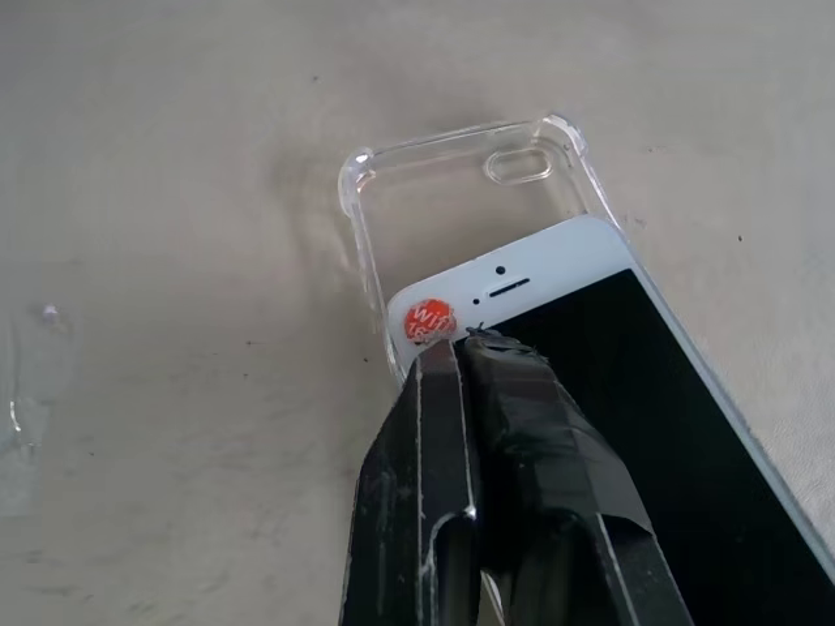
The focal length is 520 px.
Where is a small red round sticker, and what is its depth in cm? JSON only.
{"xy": [431, 318], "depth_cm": 11.0}
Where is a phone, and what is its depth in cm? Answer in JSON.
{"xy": [566, 290], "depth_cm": 11.2}
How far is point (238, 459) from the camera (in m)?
0.109
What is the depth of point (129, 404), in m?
0.111
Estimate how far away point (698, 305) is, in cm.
12.3
